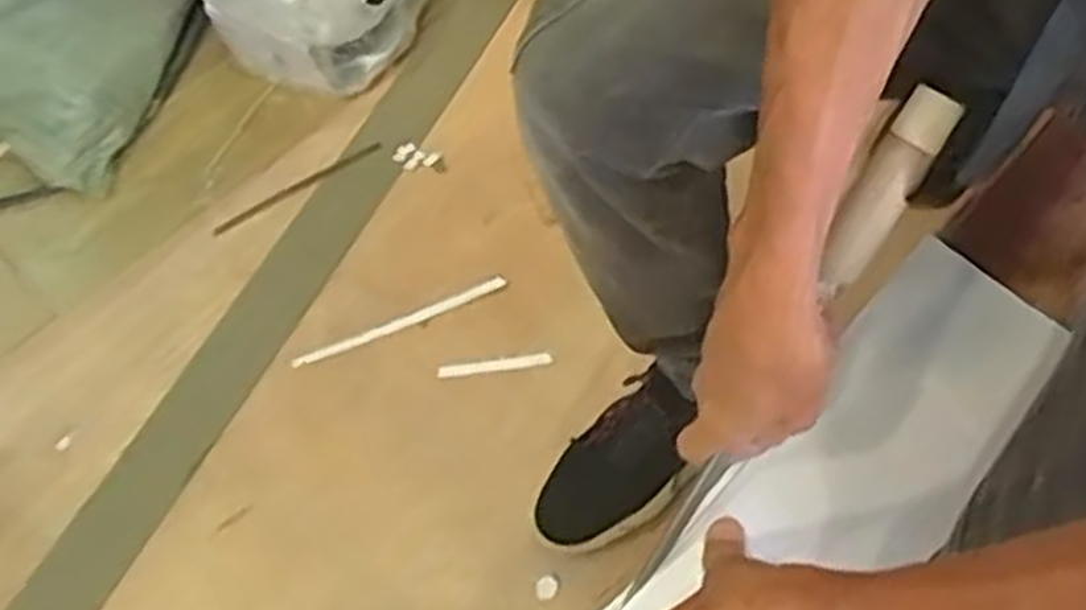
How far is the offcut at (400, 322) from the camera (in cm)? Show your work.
Edges: (292, 367), (507, 281)
Actual span ≈ 25.3 cm
Span in the image = √((507 - 292)² + (367 - 281)²) = 232 px
Focal length ≈ 990 px
Distance from the camera = focal length · actual span / span in the image = 990 · 25.3 / 232 = 108.0 cm
